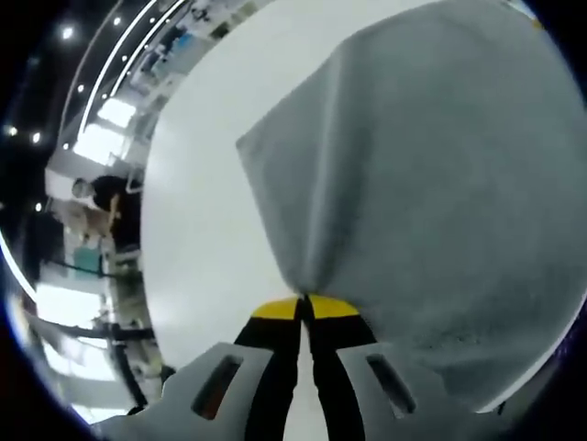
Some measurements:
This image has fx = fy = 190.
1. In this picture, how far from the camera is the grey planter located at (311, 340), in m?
not visible
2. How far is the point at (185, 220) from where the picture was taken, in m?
about 0.247 metres
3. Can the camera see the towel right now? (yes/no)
yes
